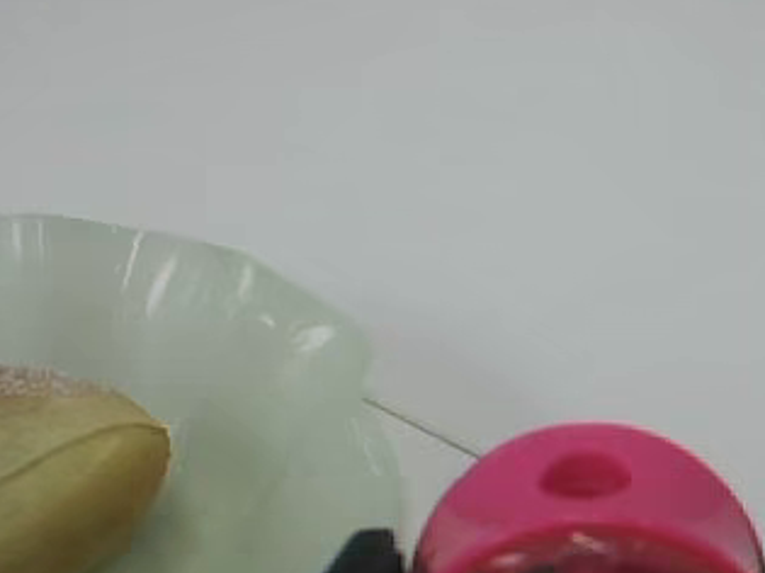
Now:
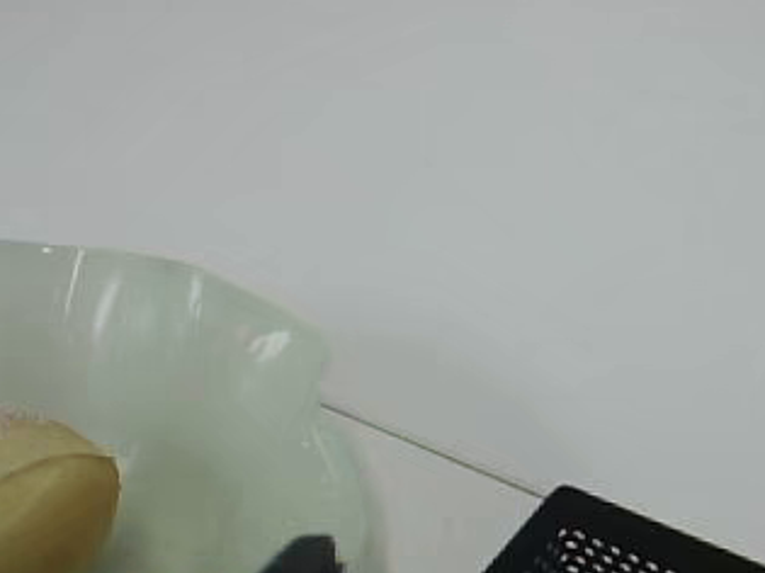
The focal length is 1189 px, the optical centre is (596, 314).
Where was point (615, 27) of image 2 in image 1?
[636, 48]
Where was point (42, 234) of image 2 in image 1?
[85, 207]
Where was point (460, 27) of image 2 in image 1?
[487, 35]
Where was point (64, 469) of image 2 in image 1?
[124, 437]
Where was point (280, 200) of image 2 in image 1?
[312, 192]
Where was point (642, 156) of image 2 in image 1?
[657, 176]
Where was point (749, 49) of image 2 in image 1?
[762, 80]
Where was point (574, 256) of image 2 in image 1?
[589, 268]
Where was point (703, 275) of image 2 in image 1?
[709, 296]
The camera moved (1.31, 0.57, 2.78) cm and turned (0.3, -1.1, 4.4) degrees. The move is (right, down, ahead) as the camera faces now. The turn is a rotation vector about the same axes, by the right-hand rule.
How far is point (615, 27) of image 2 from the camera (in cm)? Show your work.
Match in image 1: (636, 48)
Lens distortion: small
Corrected for the turn = (636, 48) rotated by (-0.3, 1.1, -4.4) degrees = (639, 51)
Shift in x = 639 - 615 = 24 px
Pixels from centre = 639 - 596 = 43 px
Depth = (focal length × move right - pixels from centre × move ahead) / shift = (1189 × 1.31 - 43 × 2.78) / 24 = (1557.59 - 119.54) / 24 = 1438.05 / 24 = 59.9 cm
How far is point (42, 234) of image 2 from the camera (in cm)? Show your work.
Match in image 1: (85, 207)
Lens distortion: small
Corrected for the turn = (85, 207) rotated by (-0.3, 1.1, -4.4) degrees = (106, 252)
Shift in x = 106 - 42 = 64 px
Pixels from centre = 106 - 596 = -490 px
Depth = (focal length × move right - pixels from centre × move ahead) / shift = (1189 × 1.31 - (-490) × 2.78) / 64 = (1557.59 - (-1362.2)) / 64 = 2919.79 / 64 = 45.6 cm
